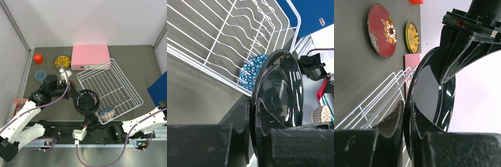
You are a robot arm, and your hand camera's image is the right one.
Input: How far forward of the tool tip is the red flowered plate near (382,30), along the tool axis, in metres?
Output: 0.332
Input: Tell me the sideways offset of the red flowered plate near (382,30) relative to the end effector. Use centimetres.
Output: 8.7 to the left
